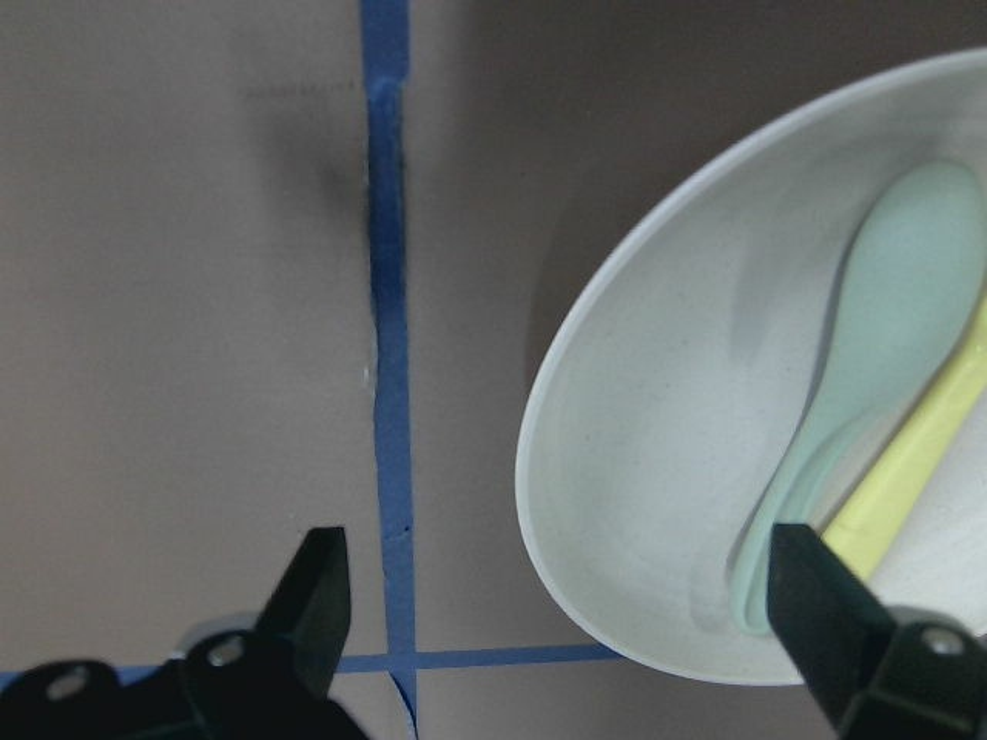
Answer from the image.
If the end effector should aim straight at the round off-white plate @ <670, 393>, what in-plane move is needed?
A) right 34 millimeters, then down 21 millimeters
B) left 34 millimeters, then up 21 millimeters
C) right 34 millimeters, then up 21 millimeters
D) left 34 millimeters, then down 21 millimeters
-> C
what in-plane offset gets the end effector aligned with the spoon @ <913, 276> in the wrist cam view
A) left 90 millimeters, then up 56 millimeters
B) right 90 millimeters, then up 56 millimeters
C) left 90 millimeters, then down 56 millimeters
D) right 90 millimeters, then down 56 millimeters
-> B
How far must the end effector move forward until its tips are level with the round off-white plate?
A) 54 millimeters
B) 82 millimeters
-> A
